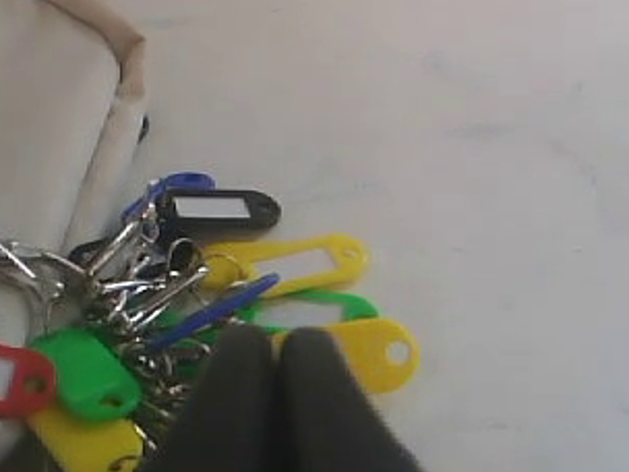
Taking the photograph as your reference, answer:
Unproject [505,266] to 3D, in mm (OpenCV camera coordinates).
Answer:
(67, 10, 362)

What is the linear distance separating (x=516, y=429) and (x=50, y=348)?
5.55 inches

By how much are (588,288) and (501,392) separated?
0.184 ft

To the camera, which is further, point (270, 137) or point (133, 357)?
point (270, 137)

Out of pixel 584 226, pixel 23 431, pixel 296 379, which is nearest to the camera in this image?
pixel 296 379

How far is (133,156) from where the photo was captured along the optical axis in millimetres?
413

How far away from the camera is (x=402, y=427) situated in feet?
1.028

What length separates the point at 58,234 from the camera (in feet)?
1.144

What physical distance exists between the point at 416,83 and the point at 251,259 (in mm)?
132

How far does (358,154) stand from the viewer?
1.349 ft

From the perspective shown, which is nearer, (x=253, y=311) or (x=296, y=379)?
(x=296, y=379)

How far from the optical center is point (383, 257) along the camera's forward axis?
1.204 feet

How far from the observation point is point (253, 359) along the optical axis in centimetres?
10.7

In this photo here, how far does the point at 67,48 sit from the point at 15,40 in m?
0.022

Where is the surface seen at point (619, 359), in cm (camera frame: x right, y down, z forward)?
(9.5, 3.8, 33.2)

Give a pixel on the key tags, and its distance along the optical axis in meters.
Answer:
[92,377], 0.301 meters

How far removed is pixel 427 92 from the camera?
442mm

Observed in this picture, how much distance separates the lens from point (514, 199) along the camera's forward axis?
1.276 ft
